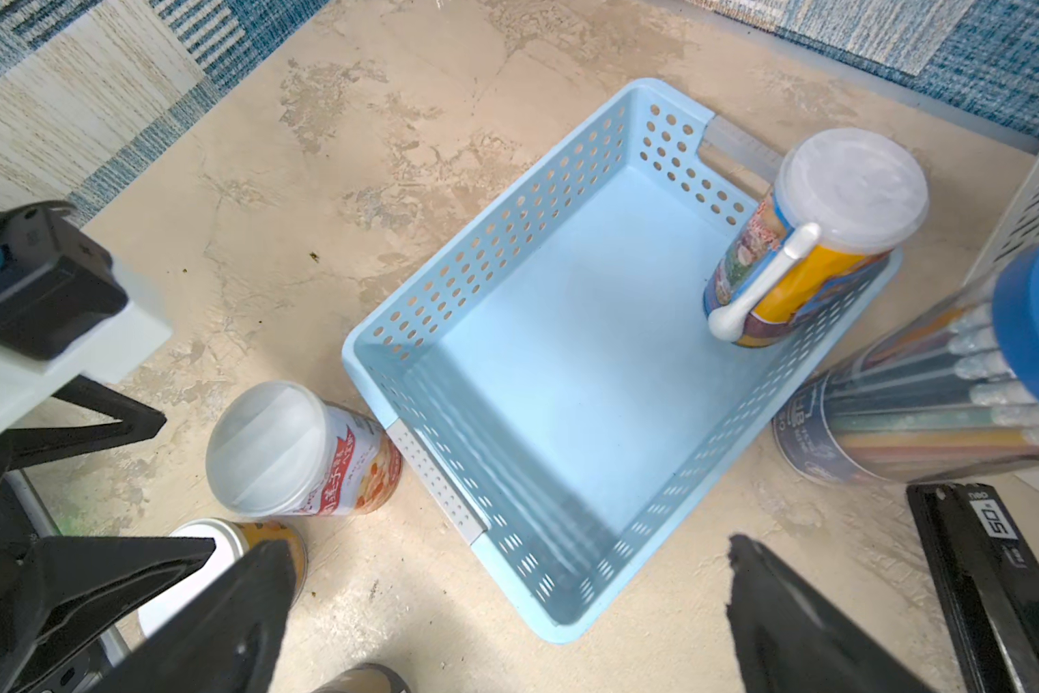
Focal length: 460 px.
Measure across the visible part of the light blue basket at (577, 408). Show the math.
Physical span ≈ 29.7 cm
Edges: (445, 508), (729, 183)
Span in pixels = √((729 − 445)² + (508 − 183)²) = 432 px
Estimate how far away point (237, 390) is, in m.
0.397
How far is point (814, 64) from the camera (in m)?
0.442
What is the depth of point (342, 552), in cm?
33.8
